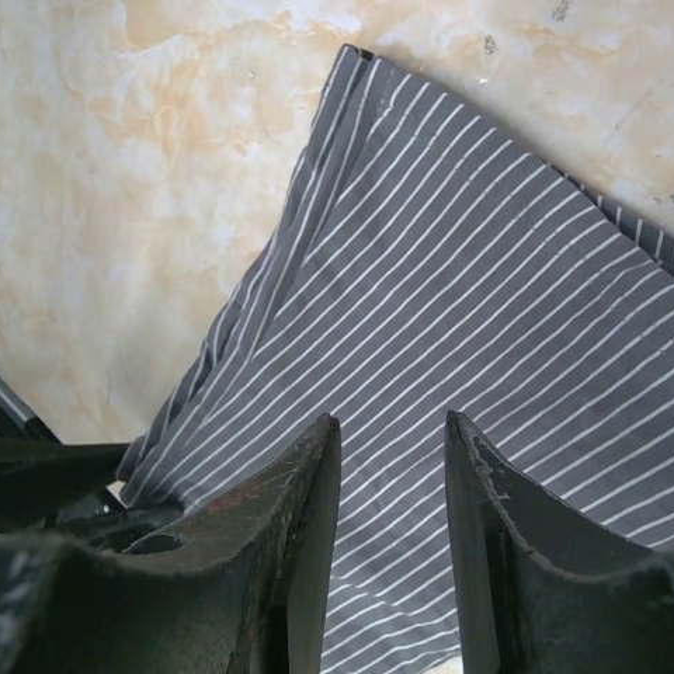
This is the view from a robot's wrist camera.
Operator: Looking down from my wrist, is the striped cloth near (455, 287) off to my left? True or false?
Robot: False.
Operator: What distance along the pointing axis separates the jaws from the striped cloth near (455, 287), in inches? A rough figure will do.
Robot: 3 inches or so.
